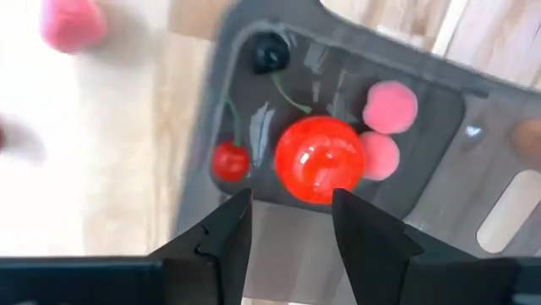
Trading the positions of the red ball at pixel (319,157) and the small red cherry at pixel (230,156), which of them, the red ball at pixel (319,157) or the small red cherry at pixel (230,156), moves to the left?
The red ball.
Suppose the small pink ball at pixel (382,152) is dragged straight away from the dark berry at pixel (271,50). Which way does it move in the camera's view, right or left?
Right.
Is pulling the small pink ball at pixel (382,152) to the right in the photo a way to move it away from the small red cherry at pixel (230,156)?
Yes.
